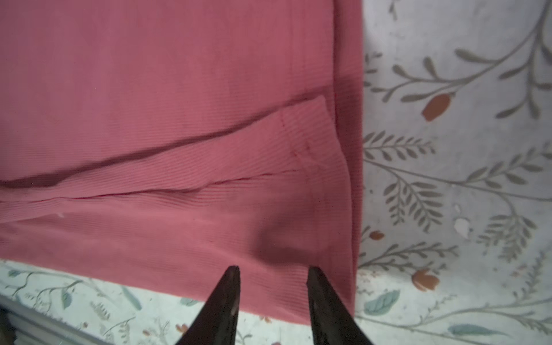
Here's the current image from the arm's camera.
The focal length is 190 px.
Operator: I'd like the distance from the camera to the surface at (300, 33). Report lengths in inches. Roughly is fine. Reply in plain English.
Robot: Looking through the camera, the surface at (300, 33) is about 3 in away.
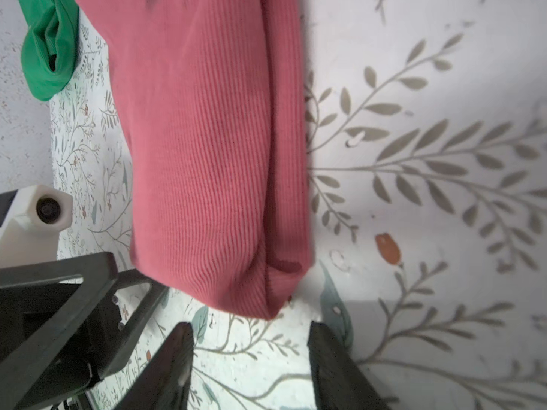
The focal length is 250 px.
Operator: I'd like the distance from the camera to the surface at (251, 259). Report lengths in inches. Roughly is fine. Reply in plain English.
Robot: Looking through the camera, the surface at (251, 259) is about 4 in away.
